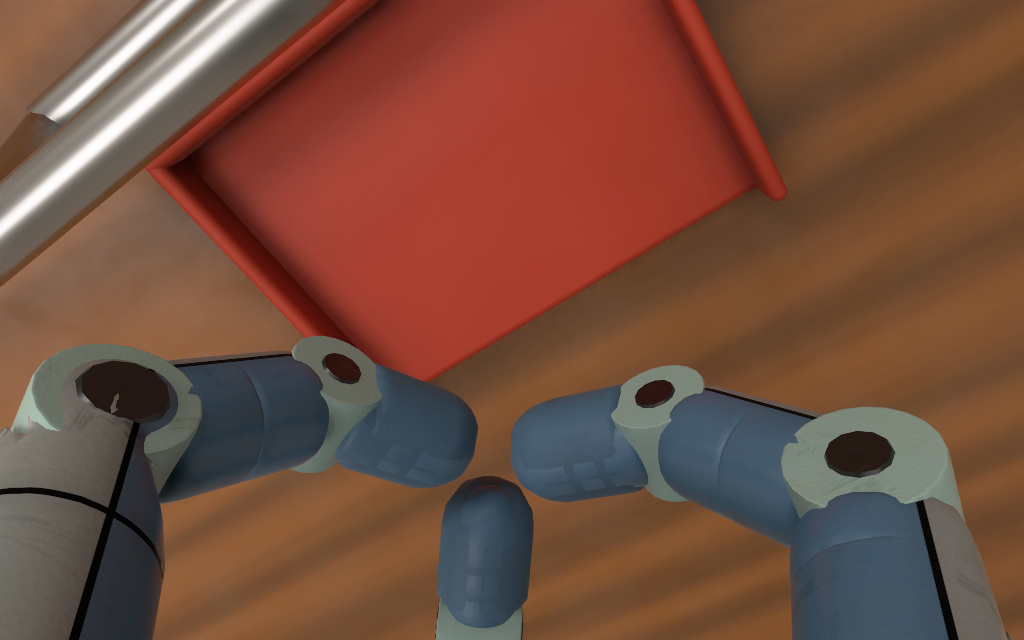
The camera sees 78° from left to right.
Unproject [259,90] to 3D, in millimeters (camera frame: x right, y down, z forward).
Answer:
(-75, -68, 188)

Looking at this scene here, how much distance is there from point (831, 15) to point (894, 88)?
3.3cm

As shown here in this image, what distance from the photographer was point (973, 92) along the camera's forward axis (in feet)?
0.68

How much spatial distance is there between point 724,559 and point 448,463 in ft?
0.80

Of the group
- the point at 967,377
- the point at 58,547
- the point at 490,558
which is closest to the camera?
the point at 58,547

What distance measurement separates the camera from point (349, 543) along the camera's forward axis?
0.30 meters

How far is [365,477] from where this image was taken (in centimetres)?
28.2

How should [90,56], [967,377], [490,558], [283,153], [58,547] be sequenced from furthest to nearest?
[967,377], [283,153], [90,56], [490,558], [58,547]

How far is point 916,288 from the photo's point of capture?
24.0 centimetres

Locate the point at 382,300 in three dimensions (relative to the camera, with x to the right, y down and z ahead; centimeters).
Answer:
(-4.8, -0.7, 23.3)

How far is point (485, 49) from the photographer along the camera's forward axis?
194 millimetres

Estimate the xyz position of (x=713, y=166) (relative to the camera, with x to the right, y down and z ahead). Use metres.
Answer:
(0.067, -0.051, 0.211)

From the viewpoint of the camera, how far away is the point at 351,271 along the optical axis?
0.23 meters

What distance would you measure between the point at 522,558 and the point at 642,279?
140 mm

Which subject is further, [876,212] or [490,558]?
[876,212]

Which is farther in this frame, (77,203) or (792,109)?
(792,109)

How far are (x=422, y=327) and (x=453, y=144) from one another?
6.9 cm

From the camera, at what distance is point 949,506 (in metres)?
0.07

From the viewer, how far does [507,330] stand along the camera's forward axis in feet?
0.79

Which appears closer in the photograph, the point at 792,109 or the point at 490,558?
the point at 490,558

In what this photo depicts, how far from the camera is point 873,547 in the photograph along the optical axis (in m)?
0.06

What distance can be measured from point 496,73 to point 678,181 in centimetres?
6.9

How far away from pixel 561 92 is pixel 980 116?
0.14 meters
